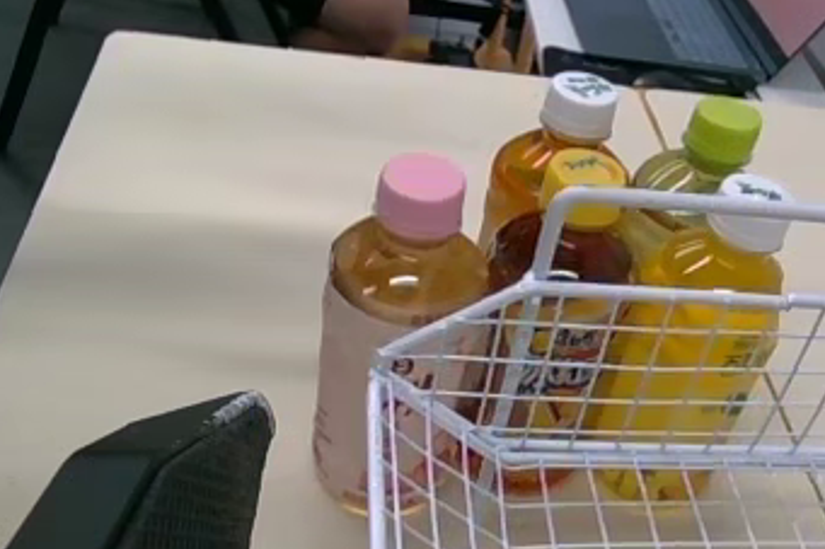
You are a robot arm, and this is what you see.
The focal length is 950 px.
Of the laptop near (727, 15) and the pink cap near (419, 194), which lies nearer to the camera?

pink cap

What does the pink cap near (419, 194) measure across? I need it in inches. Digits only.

1.2

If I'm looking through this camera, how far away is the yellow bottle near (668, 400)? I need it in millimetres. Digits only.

371

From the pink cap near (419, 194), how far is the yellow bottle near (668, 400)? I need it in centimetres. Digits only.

12.6

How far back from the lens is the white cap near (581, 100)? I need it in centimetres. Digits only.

40.1

